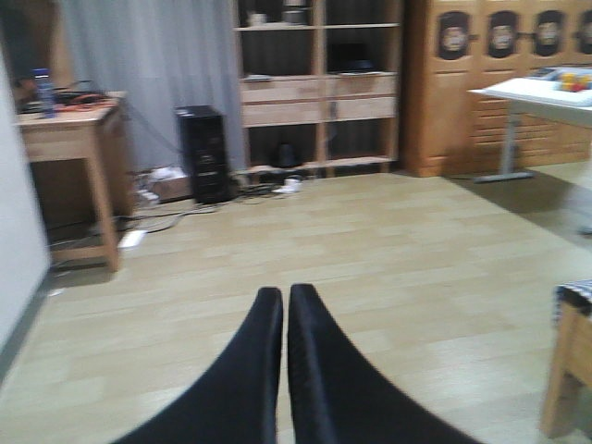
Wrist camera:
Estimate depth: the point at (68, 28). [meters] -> I'd estimate 3.219 m.
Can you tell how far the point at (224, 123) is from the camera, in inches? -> Estimated at 115.2 in.
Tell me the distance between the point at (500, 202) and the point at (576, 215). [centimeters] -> roughly 41.4 cm
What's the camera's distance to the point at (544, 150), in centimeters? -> Roughly 371.1 cm.
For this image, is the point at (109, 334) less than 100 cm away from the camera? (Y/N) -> N
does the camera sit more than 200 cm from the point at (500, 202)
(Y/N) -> Y
